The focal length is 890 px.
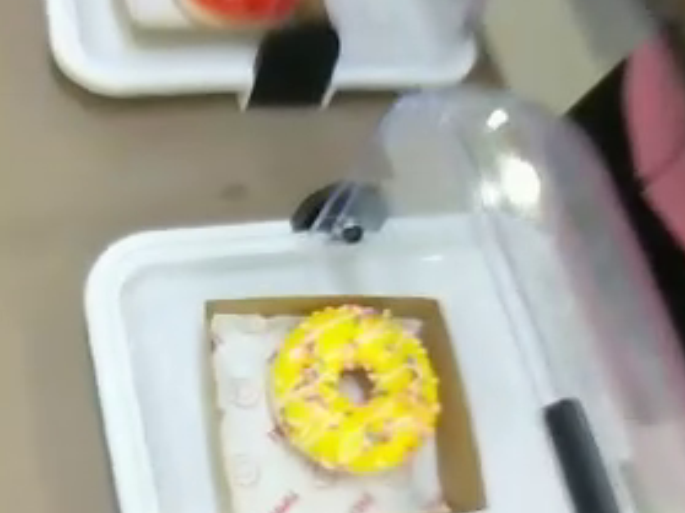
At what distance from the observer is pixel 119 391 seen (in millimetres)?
439

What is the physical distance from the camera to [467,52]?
647mm

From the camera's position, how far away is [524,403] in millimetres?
537

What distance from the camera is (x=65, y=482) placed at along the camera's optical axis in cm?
43.3

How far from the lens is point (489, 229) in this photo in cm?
35.7

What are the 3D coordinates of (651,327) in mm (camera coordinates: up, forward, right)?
(-29, 370, 135)

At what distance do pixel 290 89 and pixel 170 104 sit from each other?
0.264 feet

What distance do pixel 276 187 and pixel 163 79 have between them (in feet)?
0.328

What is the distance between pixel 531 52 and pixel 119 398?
1.811 metres

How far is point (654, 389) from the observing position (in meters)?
0.349

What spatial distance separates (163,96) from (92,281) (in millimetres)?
163

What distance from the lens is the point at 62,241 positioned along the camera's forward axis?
50.1cm

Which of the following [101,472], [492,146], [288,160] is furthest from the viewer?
[288,160]

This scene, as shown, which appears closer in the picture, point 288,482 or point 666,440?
point 666,440

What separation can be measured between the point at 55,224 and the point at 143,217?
0.054m

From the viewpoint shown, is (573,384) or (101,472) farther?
(101,472)

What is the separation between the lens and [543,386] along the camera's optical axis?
0.323 metres

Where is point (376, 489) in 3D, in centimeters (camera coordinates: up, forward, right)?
(-12.7, 47.6, 2.0)

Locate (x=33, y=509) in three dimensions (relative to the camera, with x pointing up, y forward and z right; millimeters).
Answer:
(-128, 421, -157)

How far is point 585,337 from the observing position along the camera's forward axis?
34.4cm

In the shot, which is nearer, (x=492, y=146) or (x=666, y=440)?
(x=666, y=440)

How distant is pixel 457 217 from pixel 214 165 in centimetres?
15.8

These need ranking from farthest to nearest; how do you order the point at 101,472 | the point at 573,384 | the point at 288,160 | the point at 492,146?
1. the point at 288,160
2. the point at 101,472
3. the point at 492,146
4. the point at 573,384
